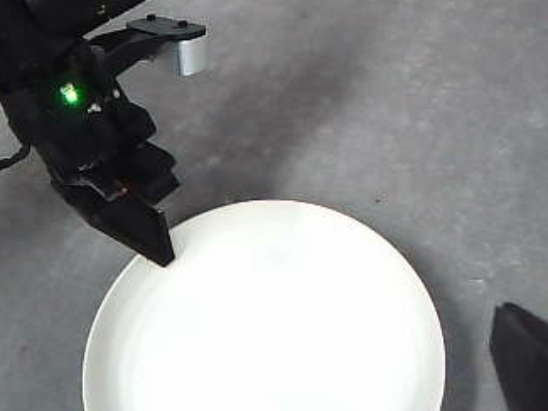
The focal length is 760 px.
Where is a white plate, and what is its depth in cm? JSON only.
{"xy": [263, 373], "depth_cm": 44.7}
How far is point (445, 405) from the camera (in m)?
0.420
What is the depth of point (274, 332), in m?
0.461
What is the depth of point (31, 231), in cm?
55.5
